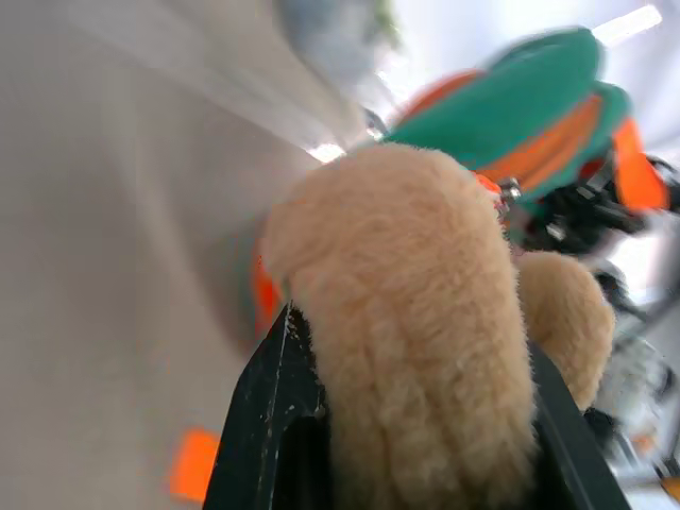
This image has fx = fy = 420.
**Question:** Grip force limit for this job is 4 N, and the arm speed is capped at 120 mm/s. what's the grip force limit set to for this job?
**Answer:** The grip force limit is 4 N.

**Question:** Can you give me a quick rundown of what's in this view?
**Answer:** A fuzzy tan plush item fills the middle of the view, right at the black gripper jaws. Behind it are green and orange objects and some dark, blurry clutter on the right. The left side is mostly a plain, out-of-focus greyish surface.

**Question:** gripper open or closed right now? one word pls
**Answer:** Closed

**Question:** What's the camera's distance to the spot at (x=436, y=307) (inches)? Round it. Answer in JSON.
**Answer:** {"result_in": 2}

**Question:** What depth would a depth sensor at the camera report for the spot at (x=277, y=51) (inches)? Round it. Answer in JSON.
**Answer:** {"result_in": 16}

